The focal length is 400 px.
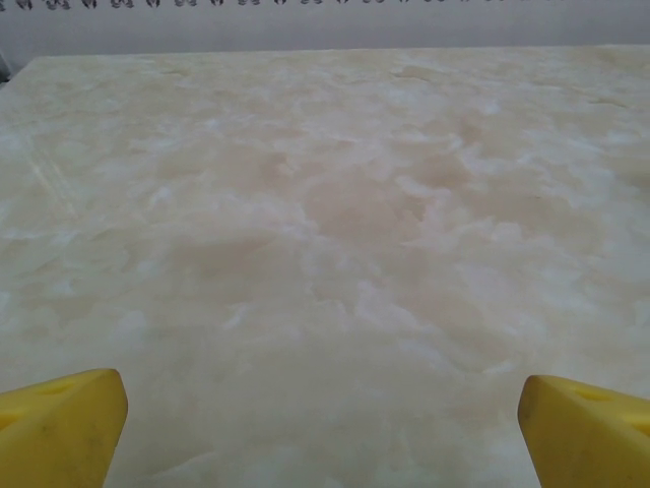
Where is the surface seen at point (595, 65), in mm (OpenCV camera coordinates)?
(259, -169, 368)

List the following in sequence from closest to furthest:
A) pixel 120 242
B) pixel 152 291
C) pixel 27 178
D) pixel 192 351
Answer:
pixel 192 351, pixel 152 291, pixel 120 242, pixel 27 178

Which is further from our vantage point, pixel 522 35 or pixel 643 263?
pixel 522 35

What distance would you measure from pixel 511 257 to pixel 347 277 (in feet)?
0.289

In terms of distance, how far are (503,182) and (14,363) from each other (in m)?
0.278

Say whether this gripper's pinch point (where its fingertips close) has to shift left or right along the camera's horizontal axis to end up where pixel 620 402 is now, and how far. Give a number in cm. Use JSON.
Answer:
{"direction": "right", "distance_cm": 5.8}

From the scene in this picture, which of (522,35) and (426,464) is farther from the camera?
(522,35)

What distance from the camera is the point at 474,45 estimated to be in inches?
16.22

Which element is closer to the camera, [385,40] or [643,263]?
[643,263]

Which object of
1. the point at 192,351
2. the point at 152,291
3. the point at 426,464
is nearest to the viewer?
the point at 426,464

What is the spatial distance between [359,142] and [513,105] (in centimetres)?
13.9

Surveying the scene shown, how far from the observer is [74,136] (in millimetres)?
295

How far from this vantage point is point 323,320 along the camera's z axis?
18.6cm

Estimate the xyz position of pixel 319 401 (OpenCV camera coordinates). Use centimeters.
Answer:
(0.0, 6.2, 16.0)

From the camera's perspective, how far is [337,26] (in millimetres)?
398

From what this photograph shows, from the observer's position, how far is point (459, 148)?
279mm

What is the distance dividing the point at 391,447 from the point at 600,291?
5.23 inches

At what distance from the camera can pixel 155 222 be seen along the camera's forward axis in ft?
0.759

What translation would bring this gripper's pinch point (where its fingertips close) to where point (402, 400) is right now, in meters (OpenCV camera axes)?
(0.033, 0.027, 0.067)

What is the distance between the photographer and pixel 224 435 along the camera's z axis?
151mm

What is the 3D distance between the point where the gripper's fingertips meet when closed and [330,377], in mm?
76

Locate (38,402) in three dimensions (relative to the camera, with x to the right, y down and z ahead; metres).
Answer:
(-0.051, 0.028, 0.072)

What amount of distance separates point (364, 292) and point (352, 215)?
0.055 meters

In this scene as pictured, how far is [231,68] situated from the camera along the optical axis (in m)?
0.369

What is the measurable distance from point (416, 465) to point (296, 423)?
47 millimetres

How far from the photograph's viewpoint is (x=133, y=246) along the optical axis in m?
0.218

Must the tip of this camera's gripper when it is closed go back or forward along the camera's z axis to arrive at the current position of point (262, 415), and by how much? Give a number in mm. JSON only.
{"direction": "forward", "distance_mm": 63}
